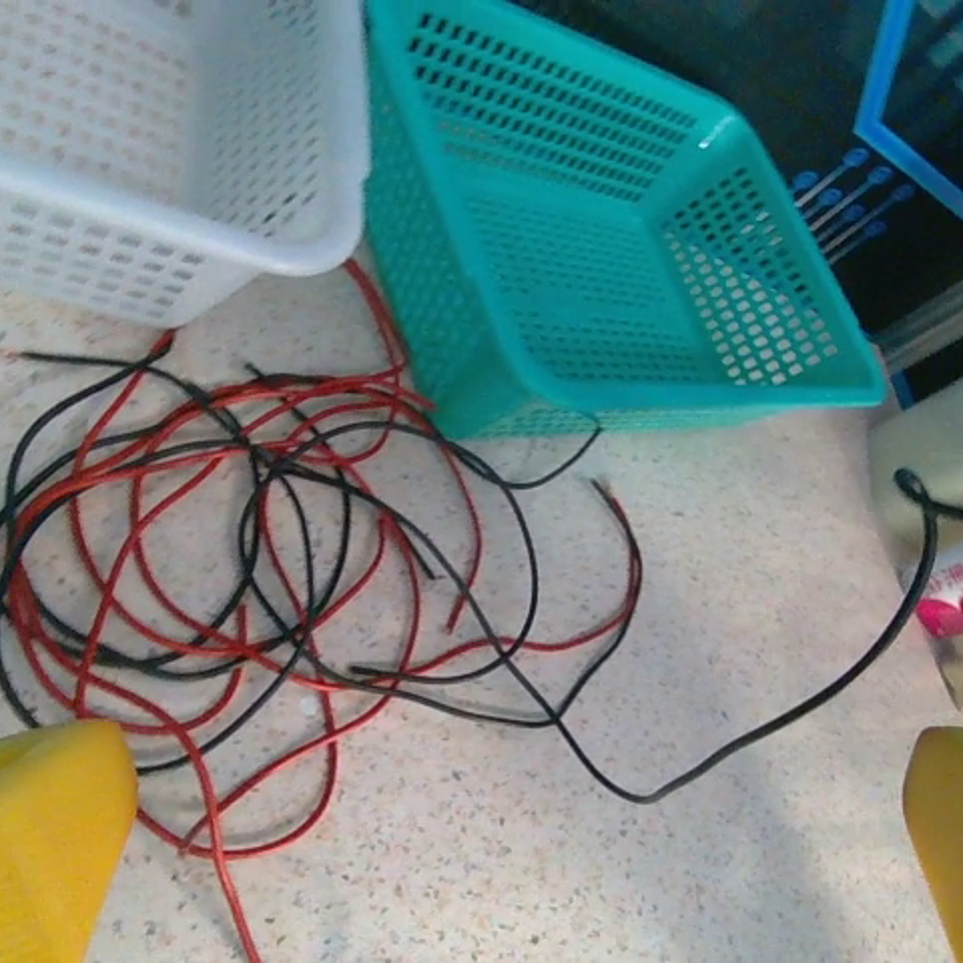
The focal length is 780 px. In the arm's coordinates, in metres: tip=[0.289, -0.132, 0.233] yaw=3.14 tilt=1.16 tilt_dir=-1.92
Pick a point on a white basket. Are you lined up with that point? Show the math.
White basket: at (105, 219)
Where the gripper would land, going straight down: (92, 891)
Offset right in the picture ≈ -0.065 m
Offset up in the picture ≈ 0.169 m
Picture right, in the arm's axes = (cos(yaw), sin(yaw)) = (cos(3.14), sin(3.14)) = (-1.000, 0.002)
Picture up, in the arm's axes = (-sin(yaw), cos(yaw)) = (-0.002, -1.000)
Move = offset right · picture right + offset up · picture up = -0.065 · (-1.000, 0.002) + 0.169 · (-0.002, -1.000) = (0.065, -0.169) m
New position = tip + move = (0.289, -0.132) + (0.065, -0.169) = (0.354, -0.301) m
Distance to move = √(0.065² + (-0.169)²) = 0.181 m
Lined up (within 0.02 m)? 0.181 ≥ 0.02, so no
